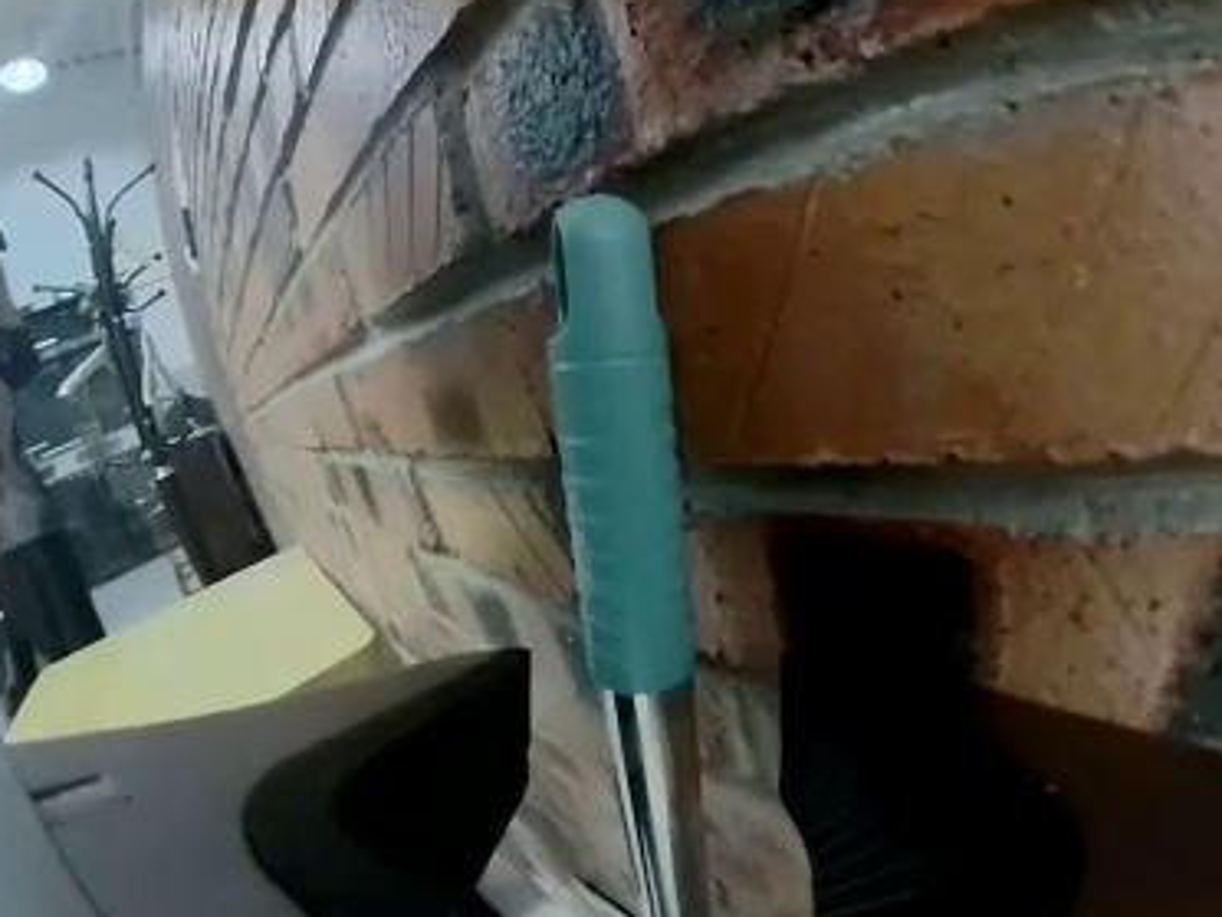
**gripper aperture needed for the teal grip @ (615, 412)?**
22 mm

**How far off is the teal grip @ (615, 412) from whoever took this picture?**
93 mm

